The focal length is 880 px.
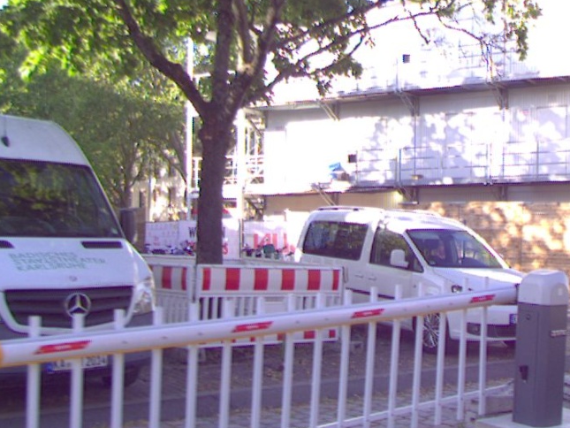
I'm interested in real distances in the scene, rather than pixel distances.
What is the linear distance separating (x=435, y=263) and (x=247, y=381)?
5136mm

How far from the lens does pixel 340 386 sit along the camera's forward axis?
8822 mm

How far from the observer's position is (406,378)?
932 centimetres

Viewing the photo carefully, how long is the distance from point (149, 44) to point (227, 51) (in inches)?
45.7

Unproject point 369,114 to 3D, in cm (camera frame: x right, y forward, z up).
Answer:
(283, 2856, 312)

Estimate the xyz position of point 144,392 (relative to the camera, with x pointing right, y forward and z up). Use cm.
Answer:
(-127, 826, -158)

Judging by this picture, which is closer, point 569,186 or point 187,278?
point 187,278

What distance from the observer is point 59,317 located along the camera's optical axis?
24.1 ft

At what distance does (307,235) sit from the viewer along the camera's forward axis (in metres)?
14.2

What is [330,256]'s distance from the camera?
44.0ft

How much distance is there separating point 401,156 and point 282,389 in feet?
65.3

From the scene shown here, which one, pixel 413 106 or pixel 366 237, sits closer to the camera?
pixel 366 237

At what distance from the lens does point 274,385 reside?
8.73 m

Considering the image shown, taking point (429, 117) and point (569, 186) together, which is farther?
point (429, 117)

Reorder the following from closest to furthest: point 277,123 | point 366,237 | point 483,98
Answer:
point 366,237 → point 483,98 → point 277,123

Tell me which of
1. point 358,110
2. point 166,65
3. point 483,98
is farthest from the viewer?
point 358,110

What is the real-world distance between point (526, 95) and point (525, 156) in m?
1.72

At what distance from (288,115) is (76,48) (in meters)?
19.4

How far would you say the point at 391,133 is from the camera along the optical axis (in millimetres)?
28072

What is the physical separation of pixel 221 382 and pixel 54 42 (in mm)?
4742

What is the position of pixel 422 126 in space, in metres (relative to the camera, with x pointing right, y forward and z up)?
(4.40, 27.38, 2.67)

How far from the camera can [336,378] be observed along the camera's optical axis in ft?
30.2

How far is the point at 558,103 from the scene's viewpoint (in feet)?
81.3
